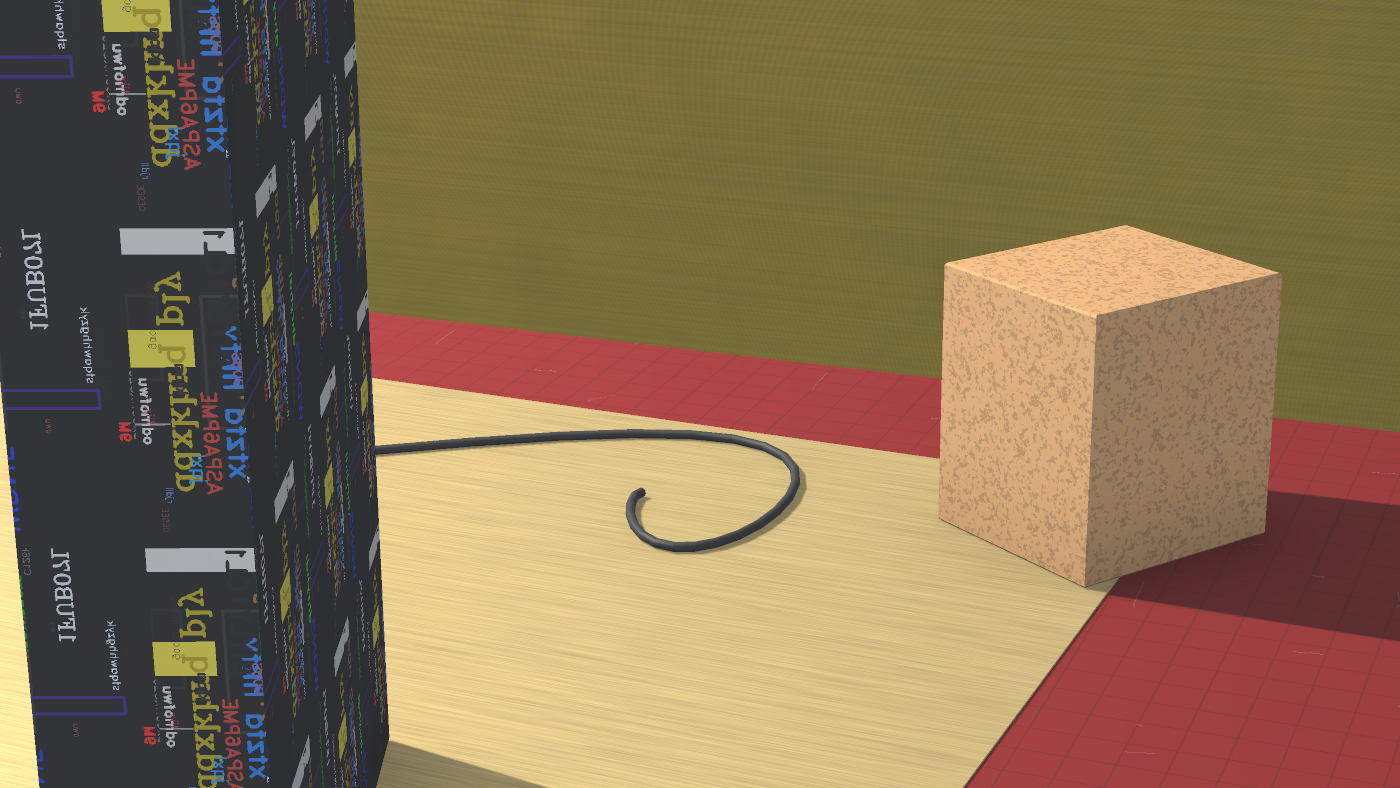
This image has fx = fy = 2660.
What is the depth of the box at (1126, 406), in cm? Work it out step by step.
Real size ≈ 11.9 cm
Opposite edges: (941, 402), (1272, 410)
Size in pixels = √((1272 - 941)² + (410 - 402)²) = 331 px
Depth = focal length × real size / size in pixels = 2660 × 11.9 / 331 = 95.6 cm
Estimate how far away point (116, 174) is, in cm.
55.9
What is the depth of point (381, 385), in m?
1.14
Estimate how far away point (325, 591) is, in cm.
69.1
